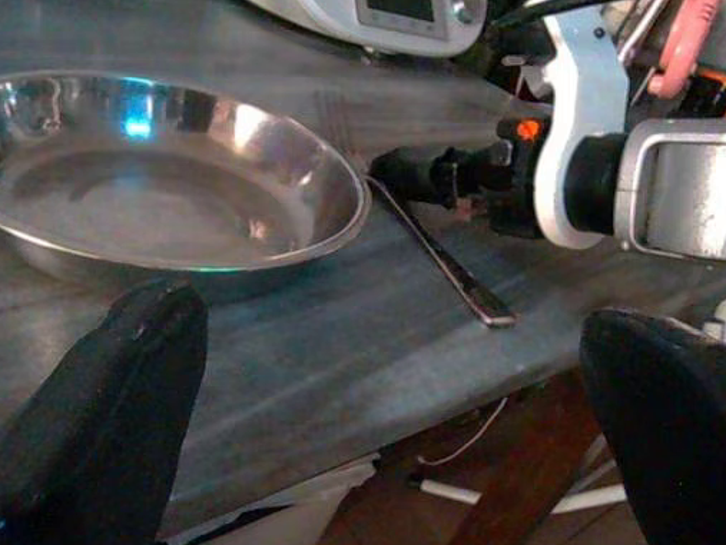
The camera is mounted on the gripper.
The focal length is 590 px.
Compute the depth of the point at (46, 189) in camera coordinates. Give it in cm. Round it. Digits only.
22
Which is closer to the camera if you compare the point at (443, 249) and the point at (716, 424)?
point at (716, 424)
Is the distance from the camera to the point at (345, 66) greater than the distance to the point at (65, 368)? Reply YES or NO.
YES
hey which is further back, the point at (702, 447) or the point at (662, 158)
point at (662, 158)
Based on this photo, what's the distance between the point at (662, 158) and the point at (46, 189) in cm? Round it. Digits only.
23
